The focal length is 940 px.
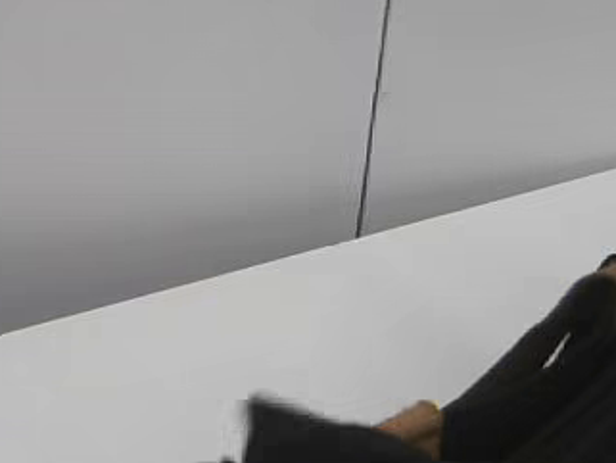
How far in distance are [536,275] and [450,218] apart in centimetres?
9.0

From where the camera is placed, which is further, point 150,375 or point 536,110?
point 536,110

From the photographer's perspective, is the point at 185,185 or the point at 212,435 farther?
the point at 185,185

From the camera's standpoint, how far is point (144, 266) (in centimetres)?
65.3

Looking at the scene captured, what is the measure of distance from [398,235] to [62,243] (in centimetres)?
23.7

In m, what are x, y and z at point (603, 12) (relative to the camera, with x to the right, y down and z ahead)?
(0.227, -0.168, 0.757)

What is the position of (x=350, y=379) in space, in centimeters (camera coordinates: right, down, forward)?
(2.4, 8.5, 54.0)

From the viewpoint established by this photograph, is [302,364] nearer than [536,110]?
Yes

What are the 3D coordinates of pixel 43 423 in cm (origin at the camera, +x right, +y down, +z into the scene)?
(-14.0, 10.2, 48.8)

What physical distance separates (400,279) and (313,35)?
172 mm

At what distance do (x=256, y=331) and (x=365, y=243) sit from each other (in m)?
0.132

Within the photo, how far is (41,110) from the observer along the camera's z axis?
22.04 inches

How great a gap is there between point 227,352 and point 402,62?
258mm

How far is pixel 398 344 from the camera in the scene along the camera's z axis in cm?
57.1

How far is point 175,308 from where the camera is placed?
1.922 ft

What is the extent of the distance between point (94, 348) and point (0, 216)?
0.353ft

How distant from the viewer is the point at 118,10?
21.88 inches

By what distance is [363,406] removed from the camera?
1.709 ft

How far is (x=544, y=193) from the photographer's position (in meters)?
0.765

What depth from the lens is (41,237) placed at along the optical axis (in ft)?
1.971

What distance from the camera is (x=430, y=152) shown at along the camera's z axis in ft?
2.426
